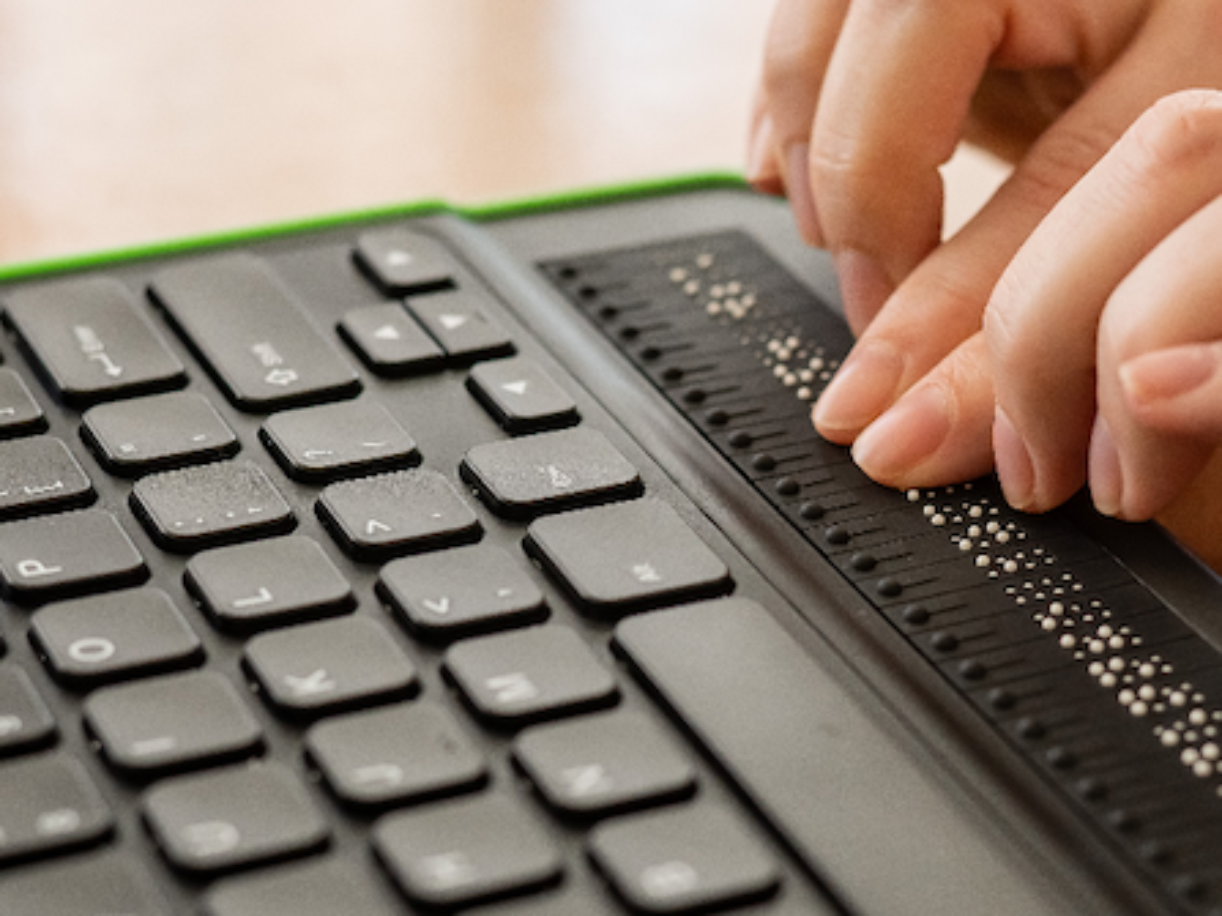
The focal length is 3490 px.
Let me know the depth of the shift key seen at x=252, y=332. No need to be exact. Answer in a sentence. The depth is 41cm.
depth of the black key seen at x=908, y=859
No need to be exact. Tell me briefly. About 33cm from the camera.
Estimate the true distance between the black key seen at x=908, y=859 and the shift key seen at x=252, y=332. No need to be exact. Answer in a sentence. It comes to 12cm.
